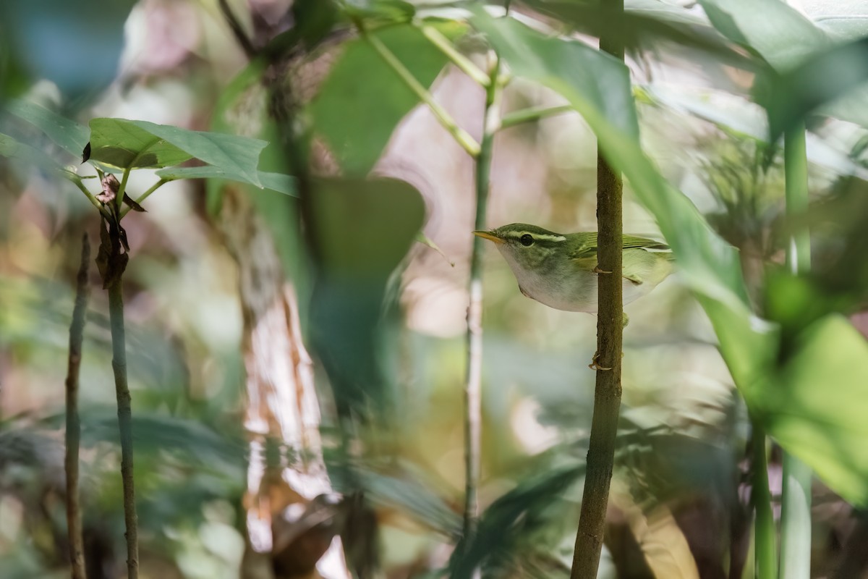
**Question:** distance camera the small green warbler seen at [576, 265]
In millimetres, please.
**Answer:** The distance from the camera to the small green warbler seen at [576, 265] is 439 millimetres.

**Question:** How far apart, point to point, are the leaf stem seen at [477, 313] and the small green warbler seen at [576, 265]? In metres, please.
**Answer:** The Euclidean distance from the leaf stem seen at [477, 313] to the small green warbler seen at [576, 265] measures 0.075 metres.

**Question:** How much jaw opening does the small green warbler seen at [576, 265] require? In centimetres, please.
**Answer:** The real-world width of the small green warbler seen at [576, 265] is close to 3.5 centimetres.

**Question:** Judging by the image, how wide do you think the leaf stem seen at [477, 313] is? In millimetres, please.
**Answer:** The real-world width of the leaf stem seen at [477, 313] is close to 7 millimetres.

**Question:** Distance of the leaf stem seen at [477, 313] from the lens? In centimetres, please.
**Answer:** Relative to the camera, the leaf stem seen at [477, 313] sits at a depth of 49.7 centimetres.

